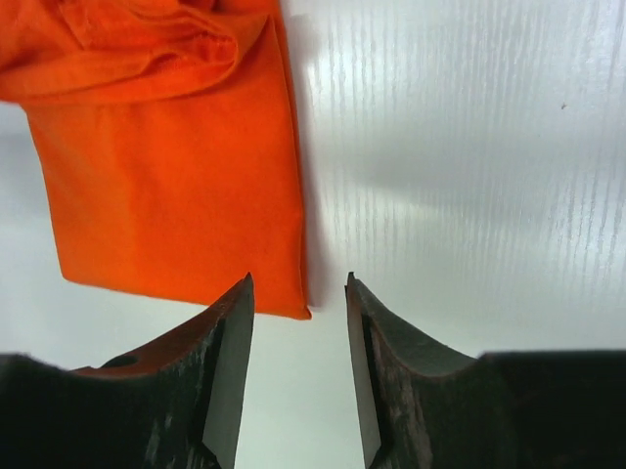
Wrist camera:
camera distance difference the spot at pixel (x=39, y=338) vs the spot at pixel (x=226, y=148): 19cm
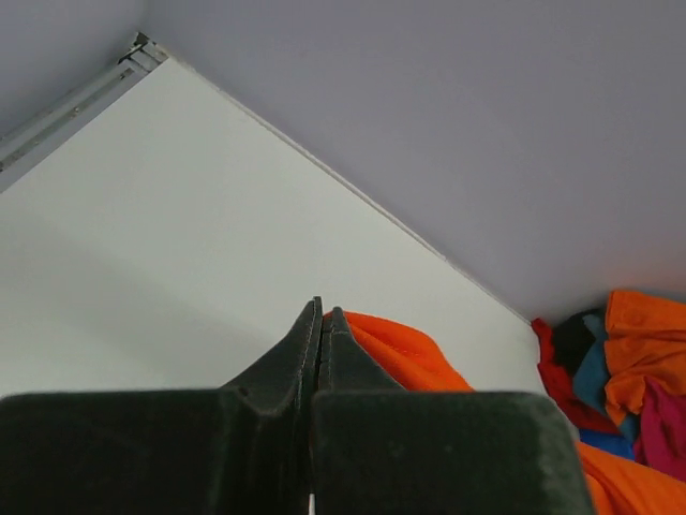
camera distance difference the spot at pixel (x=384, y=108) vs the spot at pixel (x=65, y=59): 13cm
